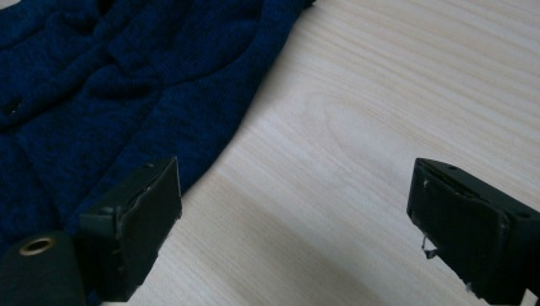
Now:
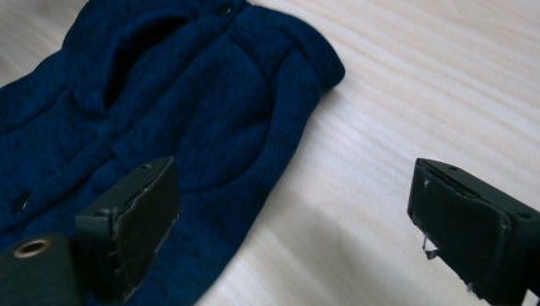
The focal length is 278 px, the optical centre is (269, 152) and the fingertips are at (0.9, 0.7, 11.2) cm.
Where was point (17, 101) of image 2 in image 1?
[4, 26]
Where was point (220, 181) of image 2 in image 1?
[216, 65]
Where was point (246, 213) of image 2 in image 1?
[241, 93]
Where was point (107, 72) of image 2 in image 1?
out of view
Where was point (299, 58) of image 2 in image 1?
out of view
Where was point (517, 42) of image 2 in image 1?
out of view
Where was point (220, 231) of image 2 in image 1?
[217, 114]
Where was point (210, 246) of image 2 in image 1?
[207, 130]
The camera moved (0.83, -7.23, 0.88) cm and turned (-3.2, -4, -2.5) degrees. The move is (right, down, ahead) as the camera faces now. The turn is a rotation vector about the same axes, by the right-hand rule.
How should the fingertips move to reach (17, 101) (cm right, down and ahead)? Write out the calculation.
In image 1: (4, 26)
Lens distortion: small
With the camera's turn undone = (4, 26) rotated by (3.2, 4, 2.5) degrees = (38, 4)
Parallax in y = 4 − 101 = -97 px
Pixels from centre = 4 − 152 = -148 px
Depth = (focal length × move down − pixels from centre × move ahead) ÷ parallax = (278 × (-7.23) − (-148) × 0.88) ÷ (-97) = (-2009.94 − (-130.24)) ÷ (-97) = -1879.7 ÷ (-97) = 19.4 cm
Right of the camera ≈ -17.8 cm
Down from the camera ≈ -3.6 cm
From the fingertips = (right, down, depth) − fingertips = (-17.8, -3.6, 19.4) − (0.9, 0.7, 11.2) = (-18.7, -4.3, 8.2) cm
Would closing now pinch that exact spot? no
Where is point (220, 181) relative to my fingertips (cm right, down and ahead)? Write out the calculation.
In image 1: (216, 65)
Lens distortion: small
With the camera's turn undone = (216, 65) rotated by (3.2, 4, 2.5) degrees = (239, 47)
Parallax in y = 47 − 181 = -134 px
Pixels from centre = 47 − 152 = -105 px
Depth = (focal length × move down − pixels from centre × move ahead) ÷ parallax = (278 × (-7.23) − (-105) × 0.88) ÷ (-134) = (-2009.94 − (-92.4)) ÷ (-134) = -1917.54 ÷ (-134) = 14.3 cm
Right of the camera = (x − centre x) × depth ÷ focal length = (220 − 269) × 14.3 ÷ 278 = -2.5 cm
Down from the camera = (y − centre y) × depth ÷ focal length = (181 − 152) × 14.3 ÷ 278 = 1.5 cm
From the fingertips = (right, down, depth) − fingertips = (-2.5, 1.5, 14.3) − (0.9, 0.7, 11.2) = (-3.4, 0.8, 3.1) cm
Would closing now pinch that exact spot? no
